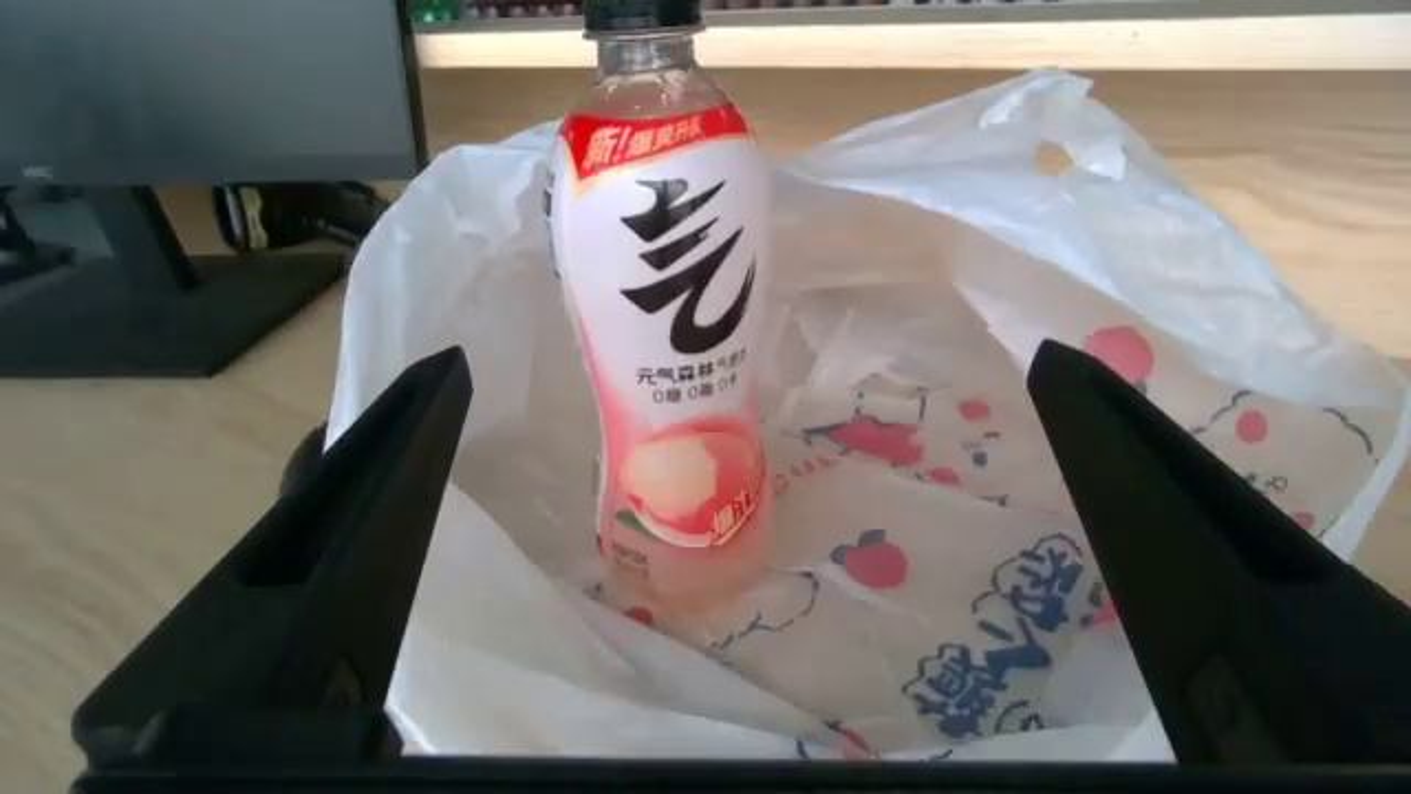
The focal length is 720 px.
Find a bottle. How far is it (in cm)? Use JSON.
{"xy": [658, 168], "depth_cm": 16.7}
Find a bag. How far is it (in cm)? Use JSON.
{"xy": [962, 631], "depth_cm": 23.4}
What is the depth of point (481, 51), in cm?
41.5
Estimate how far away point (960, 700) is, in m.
0.212
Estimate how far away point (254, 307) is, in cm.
48.5
